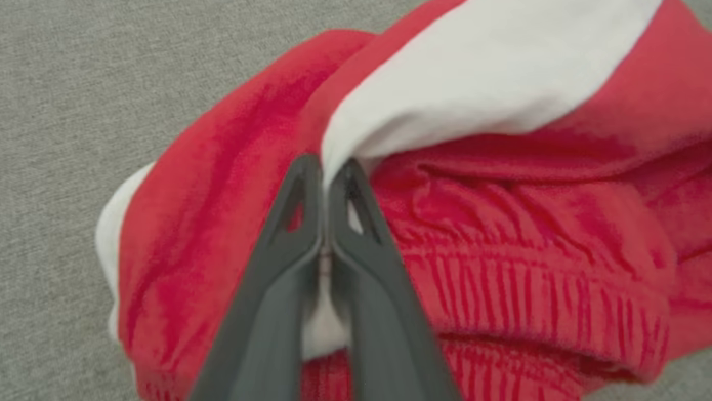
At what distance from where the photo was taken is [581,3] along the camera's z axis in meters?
0.120

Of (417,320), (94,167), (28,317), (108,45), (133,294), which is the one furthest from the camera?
(108,45)

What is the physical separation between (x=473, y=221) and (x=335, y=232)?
3.7cm

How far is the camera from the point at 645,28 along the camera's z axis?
12.2 centimetres

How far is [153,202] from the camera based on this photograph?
0.109 meters

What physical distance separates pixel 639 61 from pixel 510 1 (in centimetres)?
3.2

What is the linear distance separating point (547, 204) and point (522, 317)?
0.026 meters

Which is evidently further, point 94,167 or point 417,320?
point 94,167

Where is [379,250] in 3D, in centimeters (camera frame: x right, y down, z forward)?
(0.4, 0.8, 8.1)

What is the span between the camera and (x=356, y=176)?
0.093m

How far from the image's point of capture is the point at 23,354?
125 mm

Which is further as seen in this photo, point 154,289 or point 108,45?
point 108,45

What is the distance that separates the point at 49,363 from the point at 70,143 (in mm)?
74

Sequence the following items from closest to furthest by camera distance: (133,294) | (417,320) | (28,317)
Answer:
1. (417,320)
2. (133,294)
3. (28,317)

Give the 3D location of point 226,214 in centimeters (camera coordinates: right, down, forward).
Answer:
(-3.0, 0.3, 11.4)

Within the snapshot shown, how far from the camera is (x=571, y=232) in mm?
110

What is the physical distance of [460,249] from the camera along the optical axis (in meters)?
0.104

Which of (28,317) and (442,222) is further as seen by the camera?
(28,317)

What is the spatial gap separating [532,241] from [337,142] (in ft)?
0.149

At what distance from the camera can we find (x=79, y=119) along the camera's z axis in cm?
16.7

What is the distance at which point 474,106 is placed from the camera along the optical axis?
10.1 centimetres

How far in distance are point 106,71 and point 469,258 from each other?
0.512 ft

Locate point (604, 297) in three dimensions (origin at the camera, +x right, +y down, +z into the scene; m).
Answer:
(0.048, 0.019, 0.104)
